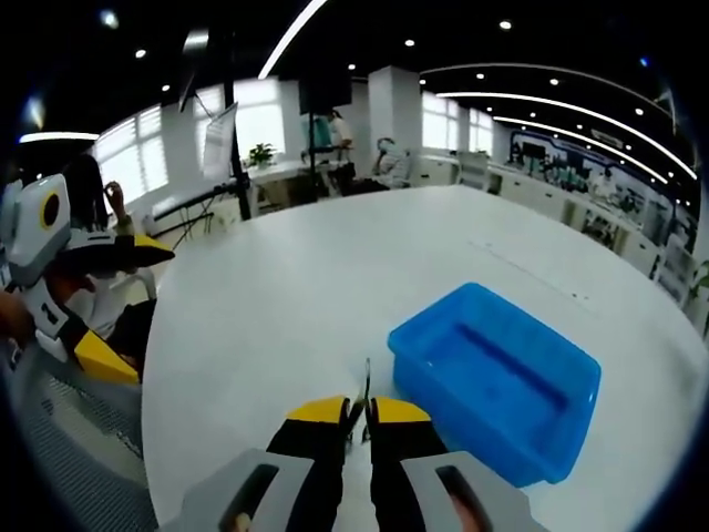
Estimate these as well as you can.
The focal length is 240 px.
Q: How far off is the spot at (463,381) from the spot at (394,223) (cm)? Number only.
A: 39.3
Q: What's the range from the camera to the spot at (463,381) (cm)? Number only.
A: 18.1
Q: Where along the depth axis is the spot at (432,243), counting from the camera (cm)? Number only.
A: 41.6
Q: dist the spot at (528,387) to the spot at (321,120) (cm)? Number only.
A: 185.3
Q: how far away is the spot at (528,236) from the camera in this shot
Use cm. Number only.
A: 46.3
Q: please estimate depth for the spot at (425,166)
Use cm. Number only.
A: 294.4
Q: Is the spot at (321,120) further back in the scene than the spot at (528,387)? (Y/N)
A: Y
